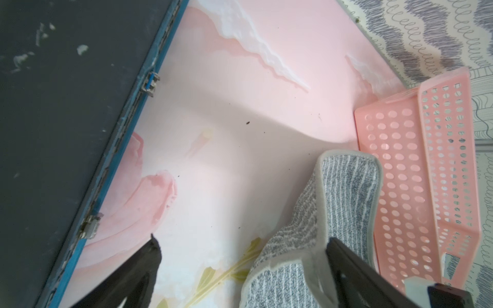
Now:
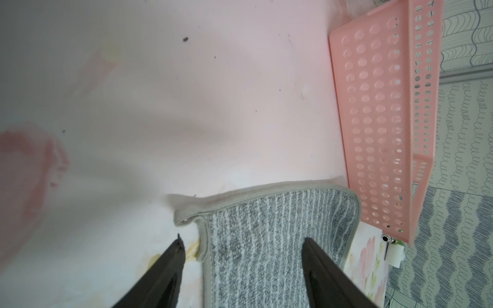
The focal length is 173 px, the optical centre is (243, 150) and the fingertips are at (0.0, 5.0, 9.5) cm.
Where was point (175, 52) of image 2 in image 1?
[242, 131]
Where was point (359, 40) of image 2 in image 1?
[380, 120]
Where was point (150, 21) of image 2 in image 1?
[230, 114]
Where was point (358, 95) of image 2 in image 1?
[381, 162]
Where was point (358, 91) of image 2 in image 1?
[381, 158]
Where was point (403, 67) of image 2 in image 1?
[419, 146]
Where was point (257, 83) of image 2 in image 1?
[292, 148]
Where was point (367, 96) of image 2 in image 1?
[389, 164]
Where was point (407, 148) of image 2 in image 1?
[432, 217]
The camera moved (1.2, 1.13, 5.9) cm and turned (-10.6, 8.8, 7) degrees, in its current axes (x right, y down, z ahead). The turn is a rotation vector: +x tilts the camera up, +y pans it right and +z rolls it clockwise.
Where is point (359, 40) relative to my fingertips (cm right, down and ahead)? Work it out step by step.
Match in image 1: (380, 120)
Lens distortion: small, but non-square pixels can throw off triangulation
Depth ≈ 20.3 cm
Right of the camera ≈ 13.6 cm
Down from the camera ≈ -12.0 cm
Offset = (right, down, depth) − fingertips = (13.6, -12.0, 20.3) − (0.0, 5.0, 9.5) = (13.6, -17.0, 10.8) cm
Between the fingers? no
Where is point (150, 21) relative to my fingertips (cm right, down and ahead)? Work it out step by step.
Match in image 1: (230, 114)
Lens distortion: small
With the camera's turn undone = (230, 114) rotated by (10.6, -8.8, -7) degrees = (194, 81)
Disparity in y = 81 − 21 = 60 px
Pixels from centre = 81 − 150 = -69 px
Depth = (focal length × move down − pixels from centre × move ahead) ÷ disparity = (173 × 1.13 − (-69) × 5.9) ÷ 60 = (195.49 − (-407.1)) ÷ 60 = 602.59 ÷ 60 = 10.0 cm
Right of the camera ≈ -5.4 cm
Down from the camera ≈ -7.0 cm
Offset = (right, down, depth) − fingertips = (-5.4, -7.0, 10.0) − (0.0, 5.0, 9.5) = (-5.4, -12.0, 0.5) cm
Between the fingers? no
